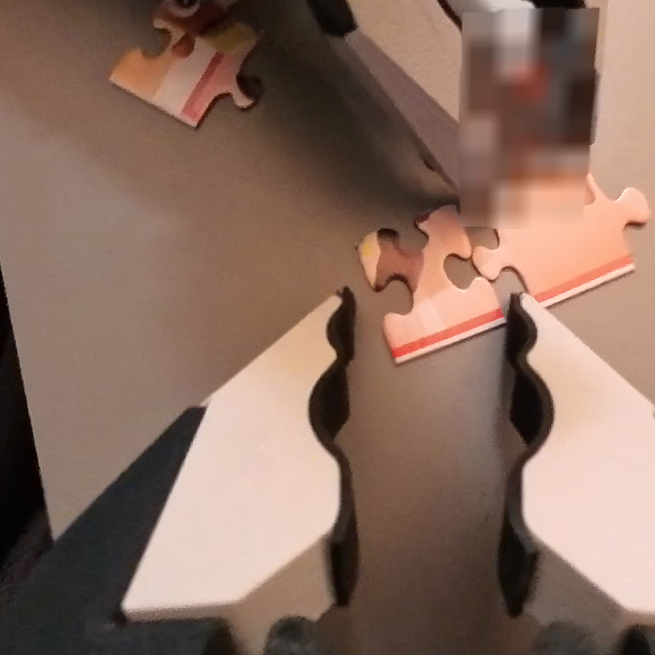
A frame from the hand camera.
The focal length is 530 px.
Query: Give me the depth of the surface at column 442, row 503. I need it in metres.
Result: 0.142 m
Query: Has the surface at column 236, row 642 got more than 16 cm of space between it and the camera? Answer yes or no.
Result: no
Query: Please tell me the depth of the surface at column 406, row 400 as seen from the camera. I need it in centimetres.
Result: 15.0 cm
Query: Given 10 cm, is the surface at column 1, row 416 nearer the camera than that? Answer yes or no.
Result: no
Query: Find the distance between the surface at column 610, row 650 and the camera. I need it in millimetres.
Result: 58 mm
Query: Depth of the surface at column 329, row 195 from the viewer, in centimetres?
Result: 16.6 cm
